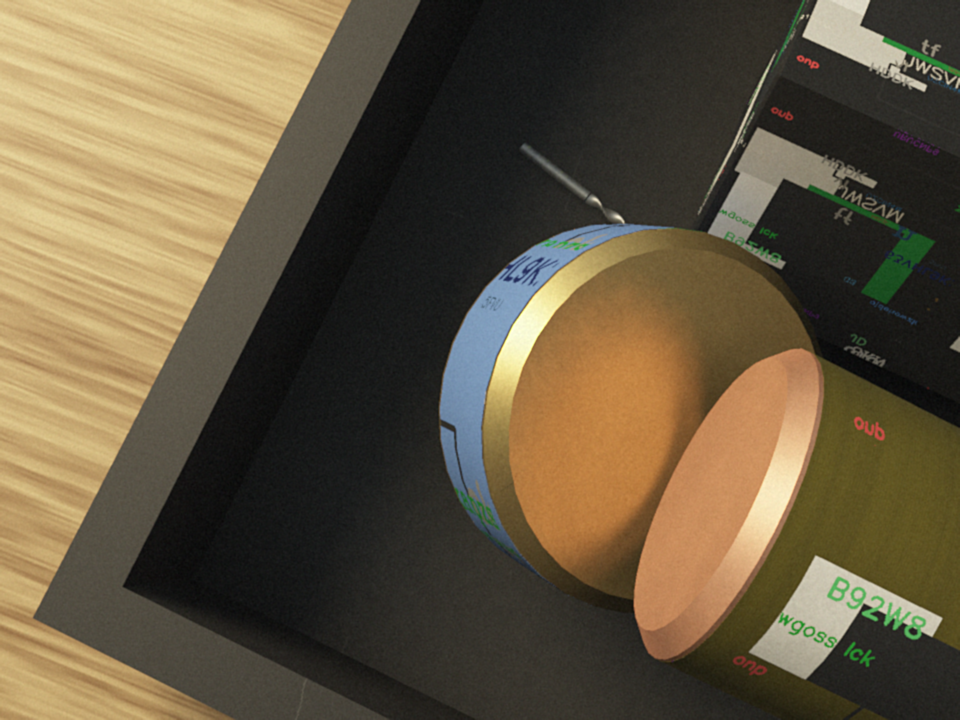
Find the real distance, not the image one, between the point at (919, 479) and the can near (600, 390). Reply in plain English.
My estimate is 7.2 cm.

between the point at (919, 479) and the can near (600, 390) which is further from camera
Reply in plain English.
The can near (600, 390) lies farther out.

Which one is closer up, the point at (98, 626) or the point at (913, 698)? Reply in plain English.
Pretty sure it's the point at (913, 698).

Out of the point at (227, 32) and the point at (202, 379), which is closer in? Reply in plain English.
Going with the point at (202, 379).

